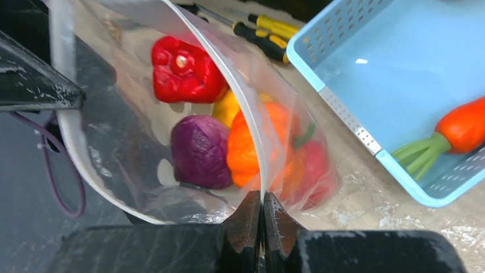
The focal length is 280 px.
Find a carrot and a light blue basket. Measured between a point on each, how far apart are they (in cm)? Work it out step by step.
Carrot: pixel (471, 123), depth ≈ 27.0 cm
Light blue basket: pixel (404, 51), depth ≈ 33.8 cm
Offset across the image ≈ 9.3 cm
Depth offset = 33.8 - 27.0 = 6.8 cm
Straight-line distance = sqrt(offset across the image^2 + depth offset^2) = sqrt(9.3^2 + 6.8^2) = 11.5 cm
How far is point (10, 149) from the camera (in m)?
0.519
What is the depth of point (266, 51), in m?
0.377
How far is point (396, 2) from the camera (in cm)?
35.2
